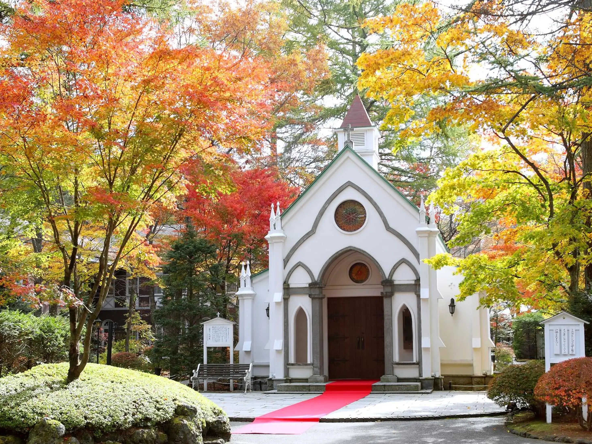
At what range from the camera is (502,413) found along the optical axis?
513 inches

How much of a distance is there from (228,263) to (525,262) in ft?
47.5

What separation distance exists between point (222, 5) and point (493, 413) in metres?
22.6

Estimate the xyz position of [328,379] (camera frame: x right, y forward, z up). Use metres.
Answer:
(1.06, 20.25, -5.09)

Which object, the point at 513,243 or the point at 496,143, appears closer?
the point at 496,143

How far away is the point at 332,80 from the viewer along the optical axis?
100 ft

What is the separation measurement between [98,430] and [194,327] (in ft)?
44.3

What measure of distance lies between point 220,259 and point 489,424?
1510cm

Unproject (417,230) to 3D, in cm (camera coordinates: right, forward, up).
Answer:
(363, 1868, -26)

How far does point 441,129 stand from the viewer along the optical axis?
11721 millimetres

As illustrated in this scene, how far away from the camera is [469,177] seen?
14.6m

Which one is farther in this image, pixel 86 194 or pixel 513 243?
pixel 513 243

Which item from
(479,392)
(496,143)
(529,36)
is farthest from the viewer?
(479,392)

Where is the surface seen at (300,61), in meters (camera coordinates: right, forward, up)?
(0.19, 28.87, 7.36)

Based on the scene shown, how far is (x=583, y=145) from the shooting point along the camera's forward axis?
14.5 metres

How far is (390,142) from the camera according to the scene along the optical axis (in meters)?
29.6

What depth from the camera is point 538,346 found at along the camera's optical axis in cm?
2415

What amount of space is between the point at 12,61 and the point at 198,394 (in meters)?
6.53

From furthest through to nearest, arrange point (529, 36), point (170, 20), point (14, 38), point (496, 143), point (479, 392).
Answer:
1. point (170, 20)
2. point (479, 392)
3. point (496, 143)
4. point (529, 36)
5. point (14, 38)

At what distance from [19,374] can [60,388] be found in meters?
0.90

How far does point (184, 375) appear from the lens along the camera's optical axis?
72.9ft

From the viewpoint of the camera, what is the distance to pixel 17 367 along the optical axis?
12738 mm

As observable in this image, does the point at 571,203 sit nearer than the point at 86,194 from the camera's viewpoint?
No
